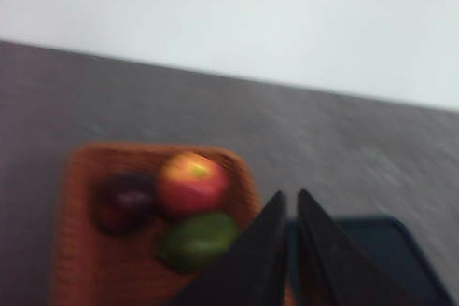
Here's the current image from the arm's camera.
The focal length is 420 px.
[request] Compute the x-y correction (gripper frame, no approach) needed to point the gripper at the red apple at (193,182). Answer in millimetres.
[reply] To center the red apple at (193,182) on the tool axis, the gripper moves 105 mm to the left and 164 mm down.
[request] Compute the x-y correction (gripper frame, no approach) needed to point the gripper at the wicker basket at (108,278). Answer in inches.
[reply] To center the wicker basket at (108,278) on the tool axis, the gripper moves 6.7 in to the left and 8.7 in down.
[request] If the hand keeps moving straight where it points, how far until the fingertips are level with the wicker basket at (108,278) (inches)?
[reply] The axial distance from the jaws to the wicker basket at (108,278) is 8.2 in.
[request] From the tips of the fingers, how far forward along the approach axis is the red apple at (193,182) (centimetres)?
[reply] The axial distance from the jaws to the red apple at (193,182) is 28.1 cm.
